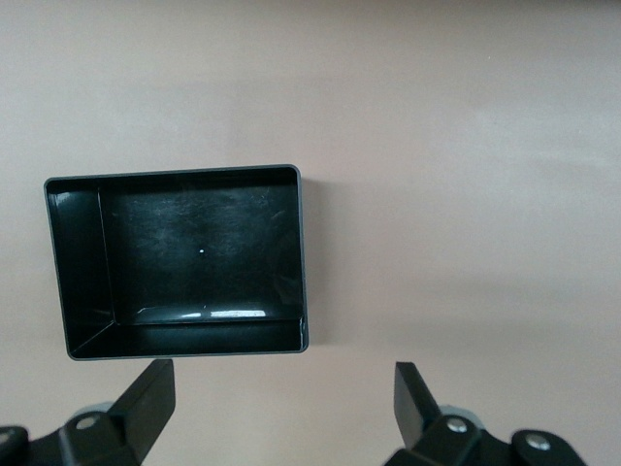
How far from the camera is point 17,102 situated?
0.55m

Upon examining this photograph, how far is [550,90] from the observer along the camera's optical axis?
52.9cm

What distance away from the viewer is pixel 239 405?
59.4 centimetres

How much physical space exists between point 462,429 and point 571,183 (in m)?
0.57

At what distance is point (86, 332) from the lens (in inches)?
20.08

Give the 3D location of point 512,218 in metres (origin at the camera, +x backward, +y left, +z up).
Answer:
(-0.551, -0.295, 0.023)

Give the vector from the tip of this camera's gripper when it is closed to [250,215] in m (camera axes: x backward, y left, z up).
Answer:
(-0.390, 0.081, 0.088)

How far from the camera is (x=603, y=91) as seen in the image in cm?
52.8

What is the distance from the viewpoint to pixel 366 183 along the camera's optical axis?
0.55 m

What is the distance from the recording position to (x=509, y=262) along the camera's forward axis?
1.832ft

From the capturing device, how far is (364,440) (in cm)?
59.4

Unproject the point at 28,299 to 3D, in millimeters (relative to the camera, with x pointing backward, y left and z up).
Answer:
(-582, 445, -102)

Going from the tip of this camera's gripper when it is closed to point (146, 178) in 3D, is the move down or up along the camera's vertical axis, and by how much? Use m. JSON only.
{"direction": "up", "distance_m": 0.134}

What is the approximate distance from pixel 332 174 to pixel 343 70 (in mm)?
147

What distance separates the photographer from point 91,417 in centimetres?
11.0

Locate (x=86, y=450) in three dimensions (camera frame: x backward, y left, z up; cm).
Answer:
(-9.5, 5.8, -5.5)

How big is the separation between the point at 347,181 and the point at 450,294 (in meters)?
0.23

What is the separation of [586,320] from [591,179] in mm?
213

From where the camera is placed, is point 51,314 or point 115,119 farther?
point 51,314

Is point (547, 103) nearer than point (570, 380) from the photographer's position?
Yes

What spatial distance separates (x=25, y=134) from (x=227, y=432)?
1.814 feet

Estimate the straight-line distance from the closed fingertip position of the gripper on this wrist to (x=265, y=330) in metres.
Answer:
0.39

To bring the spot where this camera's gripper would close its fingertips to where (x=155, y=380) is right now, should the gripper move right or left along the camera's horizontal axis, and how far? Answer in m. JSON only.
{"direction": "left", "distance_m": 0.045}

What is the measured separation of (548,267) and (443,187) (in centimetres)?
20.0
